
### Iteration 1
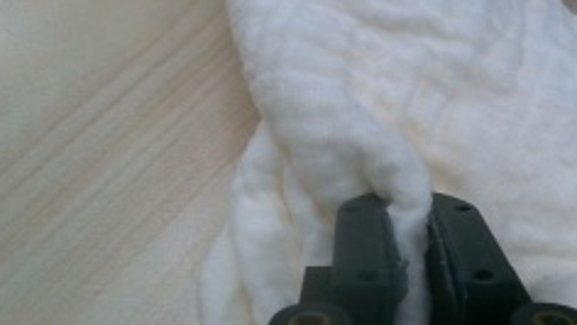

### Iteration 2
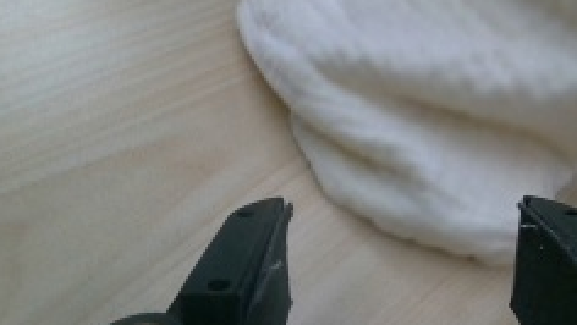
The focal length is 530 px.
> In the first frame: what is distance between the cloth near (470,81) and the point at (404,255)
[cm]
approximately 4.2 centimeters
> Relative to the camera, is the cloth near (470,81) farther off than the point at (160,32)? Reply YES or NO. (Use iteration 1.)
NO

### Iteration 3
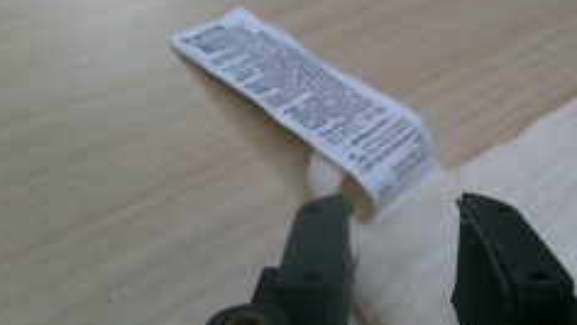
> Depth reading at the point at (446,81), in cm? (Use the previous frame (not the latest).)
approximately 15.9 centimeters
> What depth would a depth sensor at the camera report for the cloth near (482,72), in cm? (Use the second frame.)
approximately 15.6 centimeters
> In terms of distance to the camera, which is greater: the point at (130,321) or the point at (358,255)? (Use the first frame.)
the point at (130,321)
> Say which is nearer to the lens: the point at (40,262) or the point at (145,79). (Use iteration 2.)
the point at (40,262)
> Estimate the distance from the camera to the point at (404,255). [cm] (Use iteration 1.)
approximately 8.8 centimeters
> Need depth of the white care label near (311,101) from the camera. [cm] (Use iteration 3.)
approximately 15.6 centimeters
